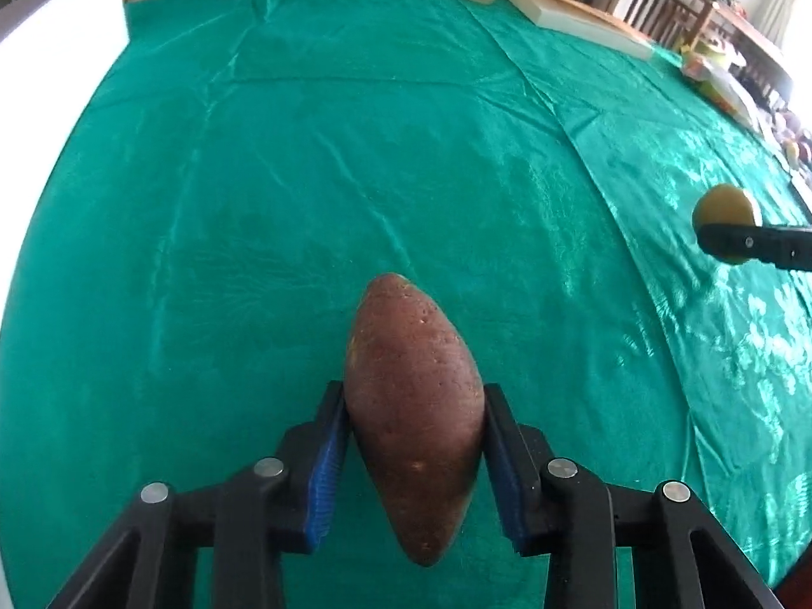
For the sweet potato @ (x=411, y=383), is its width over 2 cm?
Yes.
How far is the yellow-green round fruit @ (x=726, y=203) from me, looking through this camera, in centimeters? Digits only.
17.7
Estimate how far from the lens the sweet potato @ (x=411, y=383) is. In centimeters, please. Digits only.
9.6
